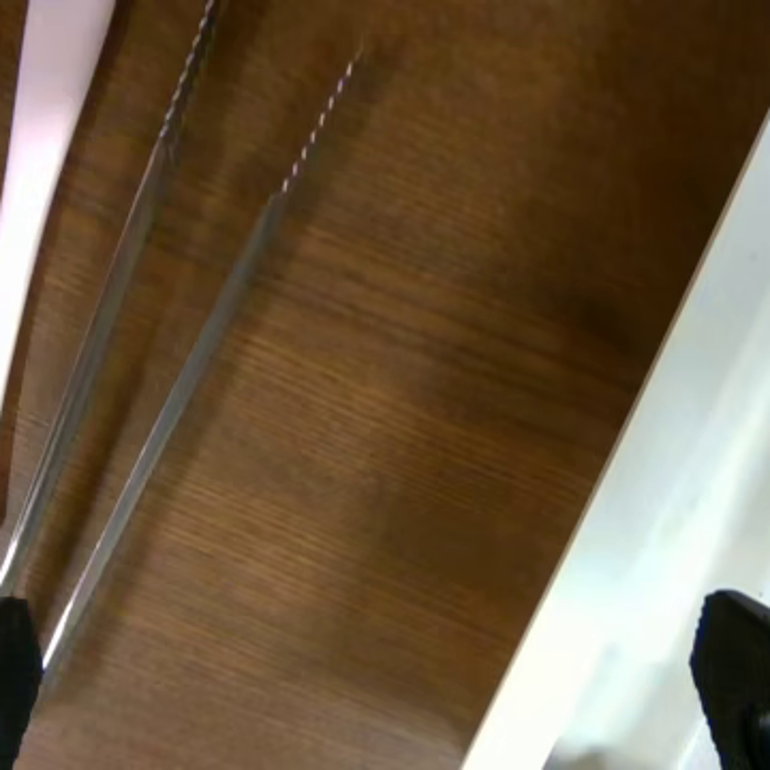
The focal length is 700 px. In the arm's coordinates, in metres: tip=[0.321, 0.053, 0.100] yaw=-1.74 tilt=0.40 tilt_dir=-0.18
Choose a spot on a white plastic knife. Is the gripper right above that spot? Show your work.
White plastic knife: at (39, 110)
Going straight down, the gripper lands at: (367, 481)
Offset right in the picture ≈ -0.091 m
Offset up in the picture ≈ 0.104 m
Picture right, in the arm's axes = (cos(yaw), sin(yaw)) = (cos(-1.74), sin(-1.74)) = (-0.168, -0.986)
Picture up, in the arm's axes = (-sin(yaw), cos(yaw)) = (0.986, -0.168)
Move = offset right * picture right + offset up * picture up = -0.091 * (-0.168, -0.986) + 0.104 * (0.986, -0.168) = (0.118, 0.072) m
New position = tip + move = (0.321, 0.053) + (0.118, 0.072) = (0.439, 0.125) m
Distance to move = sqrt(0.118^2 + 0.072^2) = 0.138 m
Lined up (within 0.02 m)? 0.138 >= 0.02, so no
